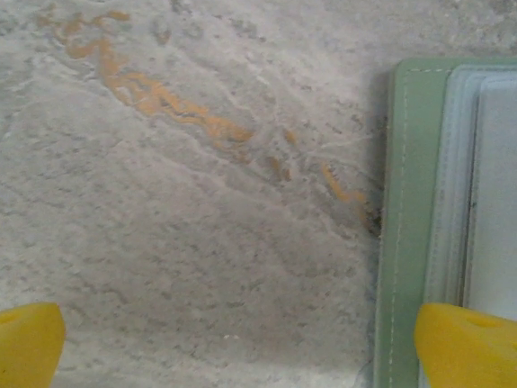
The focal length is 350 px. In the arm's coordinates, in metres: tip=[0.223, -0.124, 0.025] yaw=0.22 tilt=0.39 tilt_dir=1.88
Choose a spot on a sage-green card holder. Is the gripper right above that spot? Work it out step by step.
Sage-green card holder: at (450, 103)
Where the gripper would land: (240, 303)
Gap right in the picture ≈ 0.055 m
Gap up in the picture ≈ 0.056 m
Picture right, in the arm's axes = (cos(yaw), sin(yaw)) = (cos(0.22), sin(0.22)) = (0.976, 0.218)
Picture up, in the arm's axes = (-sin(yaw), cos(yaw)) = (-0.218, 0.976)
Move = gap right · picture right + gap up · picture up = 0.055 · (0.976, 0.218) + 0.056 · (-0.218, 0.976) = (0.041, 0.067) m
Target = tip + move = (0.223, -0.124) + (0.041, 0.067) = (0.264, -0.057) m
Length of the move = √(0.041² + 0.067²) = 0.079 m
Lined up (within 0.02 m)? 0.079 ≥ 0.02, so no
